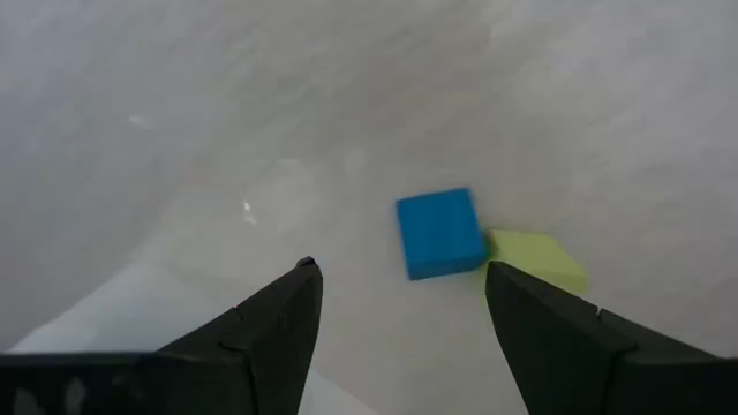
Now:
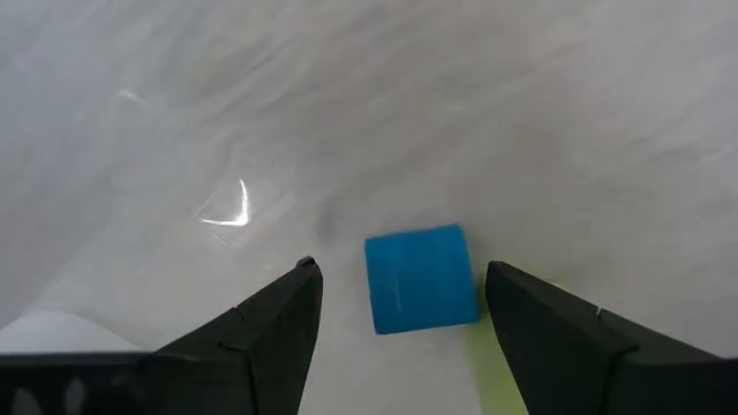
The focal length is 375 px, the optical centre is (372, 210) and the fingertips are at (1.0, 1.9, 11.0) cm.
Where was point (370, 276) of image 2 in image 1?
[402, 231]
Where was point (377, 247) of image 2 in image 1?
[405, 207]
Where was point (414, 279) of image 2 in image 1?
[435, 234]
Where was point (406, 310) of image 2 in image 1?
[430, 260]
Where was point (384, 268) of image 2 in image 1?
[411, 225]
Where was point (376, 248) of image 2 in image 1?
[404, 208]
